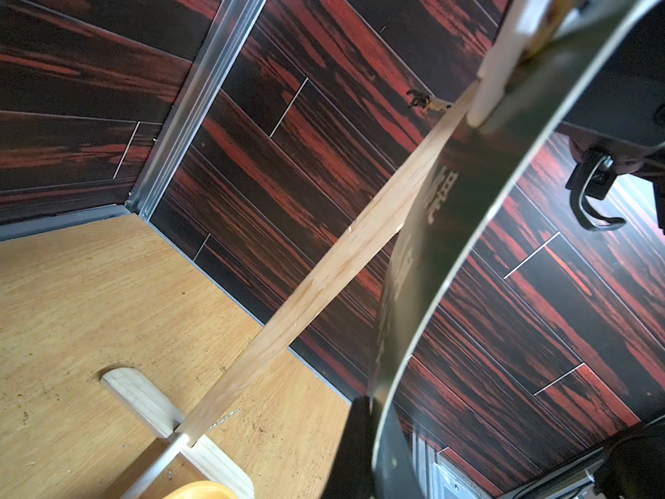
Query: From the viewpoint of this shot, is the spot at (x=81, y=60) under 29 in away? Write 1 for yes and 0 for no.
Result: 1
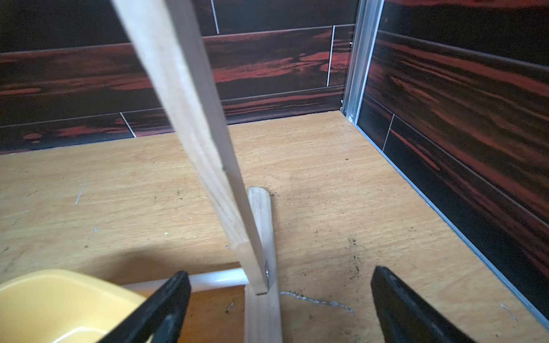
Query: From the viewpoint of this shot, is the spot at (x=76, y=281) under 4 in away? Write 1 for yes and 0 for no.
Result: 0
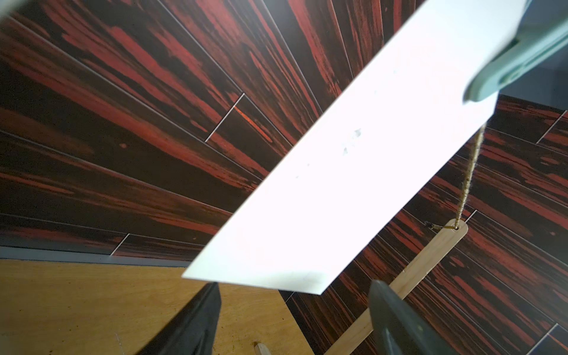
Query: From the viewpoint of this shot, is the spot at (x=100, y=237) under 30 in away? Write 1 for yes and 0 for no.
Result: 1
